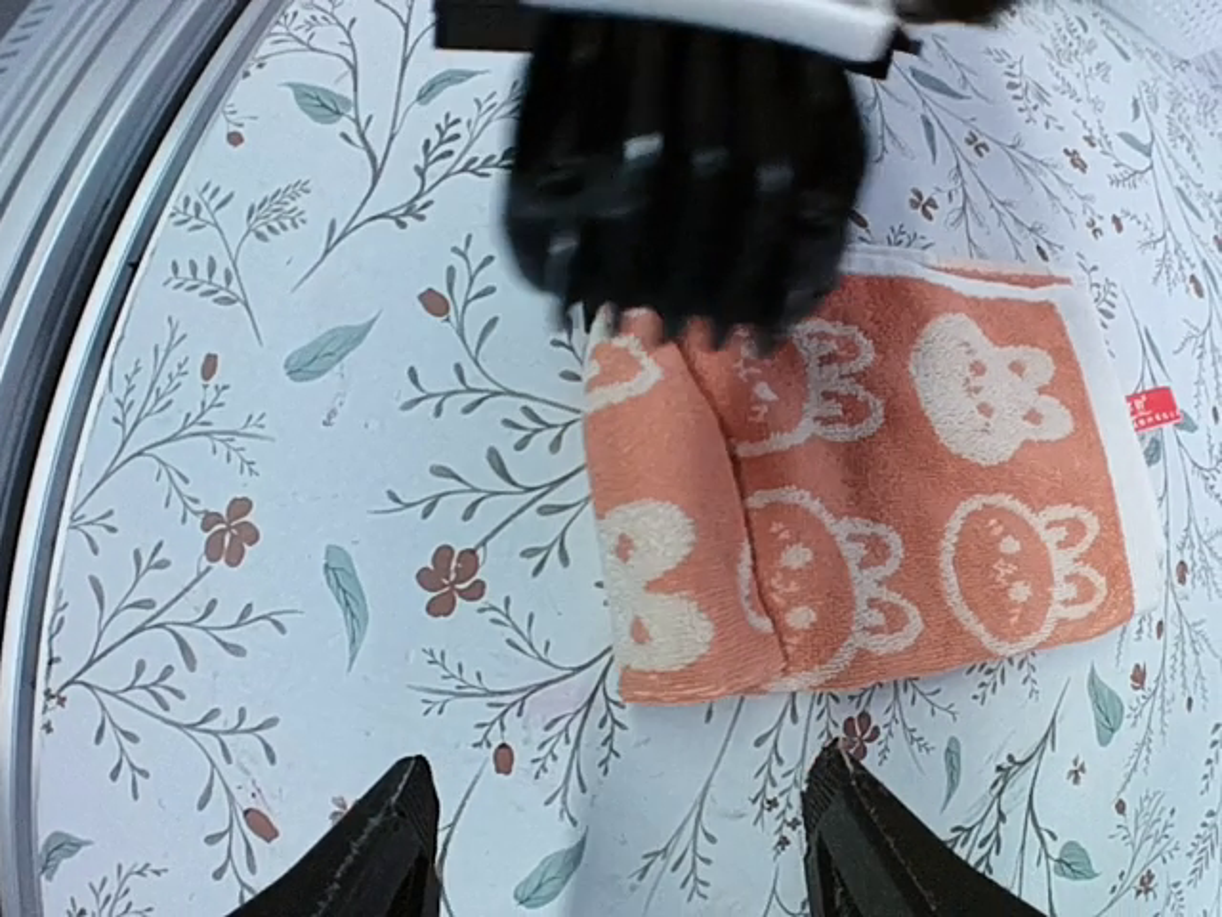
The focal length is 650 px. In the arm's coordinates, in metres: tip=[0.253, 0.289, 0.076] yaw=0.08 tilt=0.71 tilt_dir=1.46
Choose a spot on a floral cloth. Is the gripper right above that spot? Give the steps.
Floral cloth: pixel (333, 358)
Going straight down, the gripper lands at: (580, 724)
Error right in the image ~ -0.069 m
Error up in the image ~ 0.098 m
Image right, in the arm's axes = (cos(yaw), sin(yaw)) = (cos(0.08), sin(0.08)) = (0.997, 0.080)
Image up, in the arm's axes = (-sin(yaw), cos(yaw)) = (-0.080, 0.997)
Move = error right * image right + error up * image up = -0.069 * (0.997, 0.080) + 0.098 * (-0.080, 0.997) = (-0.077, 0.092) m
New position = tip + move = (0.253, 0.289) + (-0.077, 0.092) = (0.176, 0.381) m
Distance to move = sqrt((-0.077)**2 + 0.092**2) = 0.120 m
Lined up (within 0.02 m)? 0.120 >= 0.02, so no
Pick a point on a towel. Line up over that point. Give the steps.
Towel: pixel (909, 495)
Going straight down, the gripper lands at: (580, 724)
Error right in the image ~ 0.093 m
Error up in the image ~ 0.058 m
Image right, in the arm's axes = (cos(yaw), sin(yaw)) = (cos(0.08), sin(0.08)) = (0.997, 0.080)
Image up, in the arm's axes = (-sin(yaw), cos(yaw)) = (-0.080, 0.997)
Move = error right * image right + error up * image up = 0.093 * (0.997, 0.080) + 0.058 * (-0.080, 0.997) = (0.088, 0.065) m
New position = tip + move = (0.253, 0.289) + (0.088, 0.065) = (0.341, 0.354) m
Distance to move = sqrt(0.088**2 + 0.065**2) = 0.109 m
Lined up before moving (within 0.02 m)? 0.109 >= 0.02, so no
